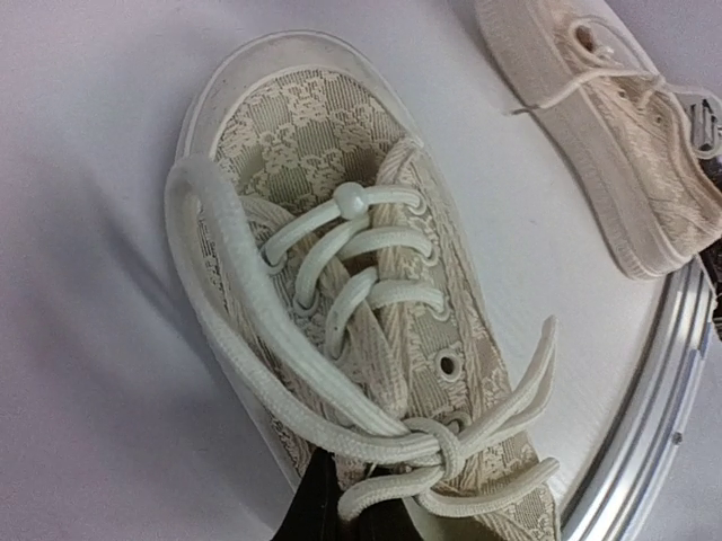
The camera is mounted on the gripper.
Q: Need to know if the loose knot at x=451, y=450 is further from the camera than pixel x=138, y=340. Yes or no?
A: No.
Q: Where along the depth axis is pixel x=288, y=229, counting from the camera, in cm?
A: Approx. 10.2cm.
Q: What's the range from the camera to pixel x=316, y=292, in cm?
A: Approx. 9.8cm.
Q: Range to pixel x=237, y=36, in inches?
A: Approx. 6.8in.
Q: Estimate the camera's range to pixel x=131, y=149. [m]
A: Approx. 0.146m.
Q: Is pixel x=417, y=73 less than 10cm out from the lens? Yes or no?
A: No.
